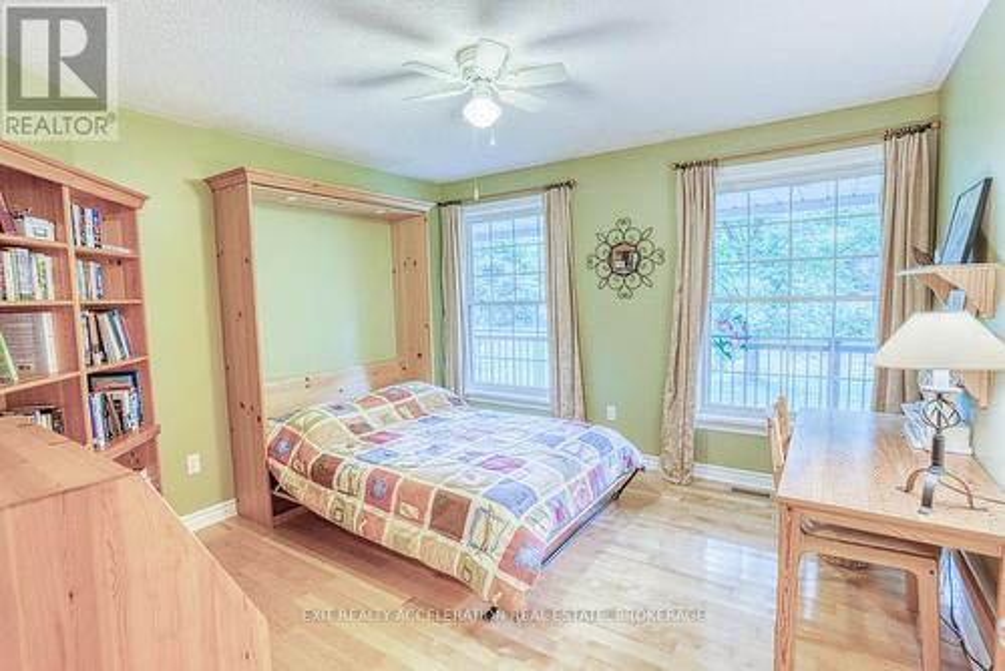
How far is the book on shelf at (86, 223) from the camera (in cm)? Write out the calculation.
Opposite edges: (86, 206), (86, 247)
Physical size ~ 19.1 cm
Size in pixels = 247 - 206 = 41 px
Focal length ~ 500 px
Depth = focal length * physical size / size in pixels = 500 * 19.1 / 41 = 232.9 cm
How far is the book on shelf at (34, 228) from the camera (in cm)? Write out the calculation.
Opposite edges: (14, 221), (55, 232)
Physical size ~ 17.0 cm
Size in pixels = sqrt((55 - 14)**2 + (232 - 221)**2) = 42 px
Depth = focal length * physical size / size in pixels = 500 * 17.0 / 42 = 202.4 cm
